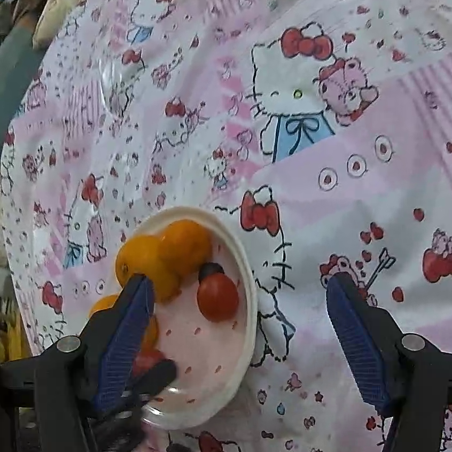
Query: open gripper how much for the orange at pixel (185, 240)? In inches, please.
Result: 1.7 inches.
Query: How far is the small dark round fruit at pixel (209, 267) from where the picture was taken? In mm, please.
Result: 263 millimeters.
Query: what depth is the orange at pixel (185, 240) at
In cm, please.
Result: 25.7 centimeters.
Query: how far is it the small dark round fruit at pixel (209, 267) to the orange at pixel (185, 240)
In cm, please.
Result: 3.0 centimeters.
